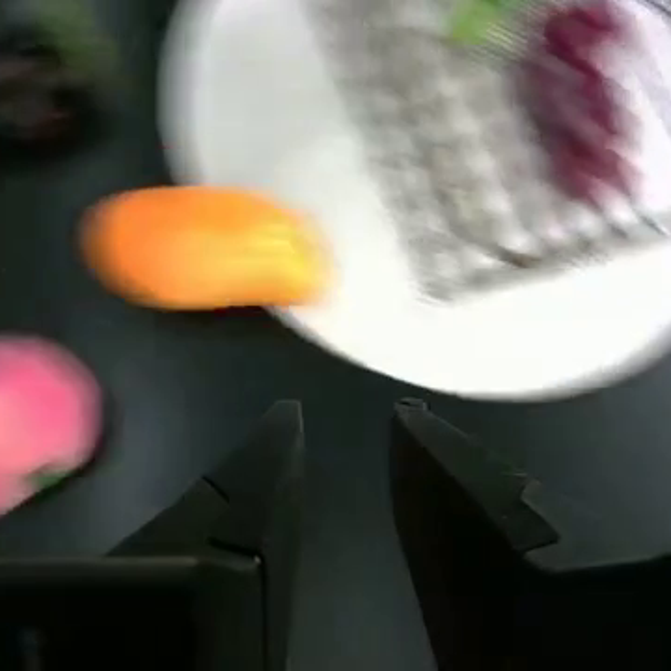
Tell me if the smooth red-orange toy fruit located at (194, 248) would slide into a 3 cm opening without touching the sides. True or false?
False.
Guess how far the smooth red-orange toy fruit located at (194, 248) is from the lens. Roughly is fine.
Maybe 29 cm.
